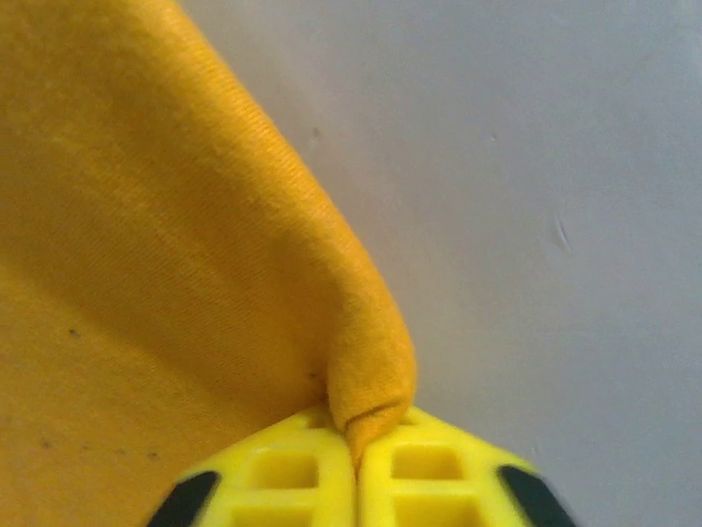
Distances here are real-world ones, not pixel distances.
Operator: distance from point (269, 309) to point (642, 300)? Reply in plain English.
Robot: From point (269, 309) to point (642, 300) it is 6.7 centimetres.
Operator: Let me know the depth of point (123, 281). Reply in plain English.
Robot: Measured from the camera, point (123, 281) is 8.2 centimetres away.
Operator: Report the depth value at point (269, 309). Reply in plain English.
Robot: Seen from the camera, point (269, 309) lies at a depth of 8.1 centimetres.
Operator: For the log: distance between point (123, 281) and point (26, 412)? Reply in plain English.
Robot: Taking depth into account, point (123, 281) and point (26, 412) are 4.1 centimetres apart.
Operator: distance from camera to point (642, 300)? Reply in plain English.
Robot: The camera is separated from point (642, 300) by 7.5 centimetres.
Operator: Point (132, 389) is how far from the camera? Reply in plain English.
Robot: The estimated depth of point (132, 389) from the camera is 9.1 centimetres.
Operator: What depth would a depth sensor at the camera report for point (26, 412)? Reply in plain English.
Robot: The distance from the camera to point (26, 412) is 9.3 centimetres.
